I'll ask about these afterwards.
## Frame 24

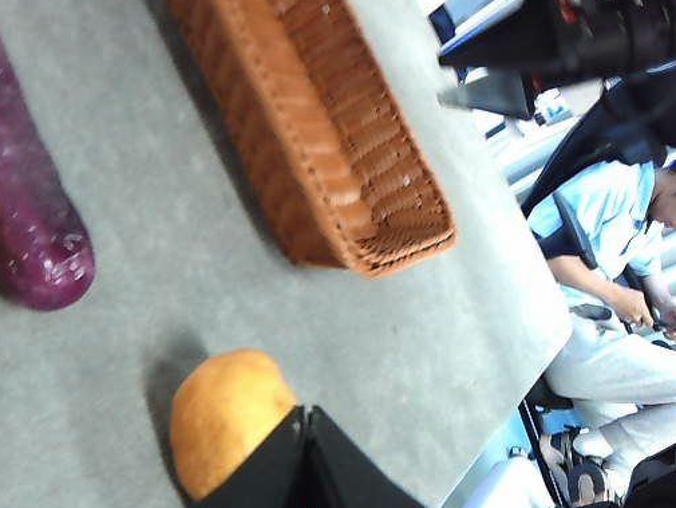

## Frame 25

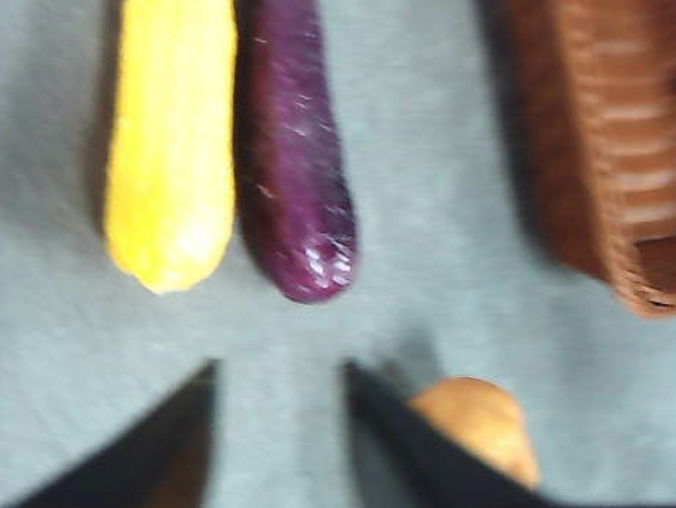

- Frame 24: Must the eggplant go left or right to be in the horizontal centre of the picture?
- right
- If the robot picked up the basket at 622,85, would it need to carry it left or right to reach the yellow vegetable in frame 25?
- left
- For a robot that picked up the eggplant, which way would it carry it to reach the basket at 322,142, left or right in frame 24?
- right
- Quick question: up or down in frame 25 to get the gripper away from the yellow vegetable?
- down
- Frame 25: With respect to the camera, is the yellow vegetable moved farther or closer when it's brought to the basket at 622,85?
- farther
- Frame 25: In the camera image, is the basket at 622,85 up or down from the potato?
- up
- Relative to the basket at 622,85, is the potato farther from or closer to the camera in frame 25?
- closer
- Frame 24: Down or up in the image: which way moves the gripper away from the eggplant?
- down
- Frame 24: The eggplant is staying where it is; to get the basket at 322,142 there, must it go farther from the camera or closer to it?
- closer
